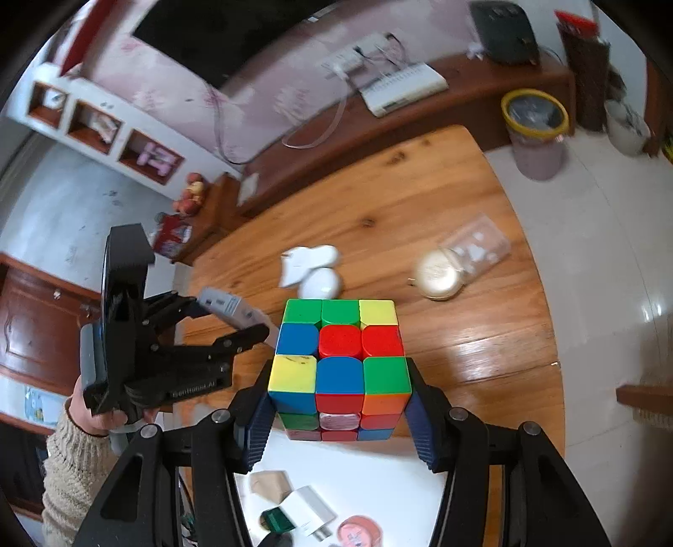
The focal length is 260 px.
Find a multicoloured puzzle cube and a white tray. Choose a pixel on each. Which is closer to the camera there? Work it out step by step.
Multicoloured puzzle cube: pixel (341, 349), depth ≈ 10.2 cm
White tray: pixel (379, 471), depth ≈ 21.8 cm
Depths: 10.2 < 21.8
Closer: multicoloured puzzle cube
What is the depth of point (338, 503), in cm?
22.7
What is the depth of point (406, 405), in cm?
9.6
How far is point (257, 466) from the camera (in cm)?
30.1
